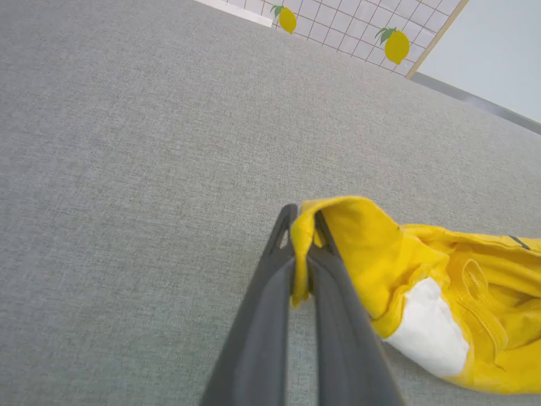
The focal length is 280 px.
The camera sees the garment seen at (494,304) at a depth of 0.202 m.
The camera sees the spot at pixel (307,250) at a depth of 0.085 m.
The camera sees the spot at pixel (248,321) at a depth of 0.063 m.
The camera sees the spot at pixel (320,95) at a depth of 0.285 m.
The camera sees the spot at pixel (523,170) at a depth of 0.324 m.
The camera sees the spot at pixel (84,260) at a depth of 0.160 m.
